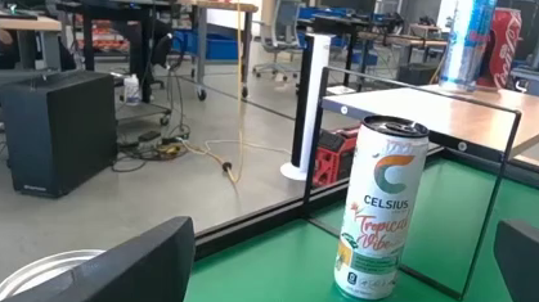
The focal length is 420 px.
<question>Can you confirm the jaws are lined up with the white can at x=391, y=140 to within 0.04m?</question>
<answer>no</answer>
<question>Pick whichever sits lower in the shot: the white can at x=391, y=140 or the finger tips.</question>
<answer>the finger tips</answer>
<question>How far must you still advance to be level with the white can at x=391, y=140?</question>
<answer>around 8.0in</answer>
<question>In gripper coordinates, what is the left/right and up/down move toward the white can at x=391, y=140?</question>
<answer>2.0in right; 1.4in down</answer>
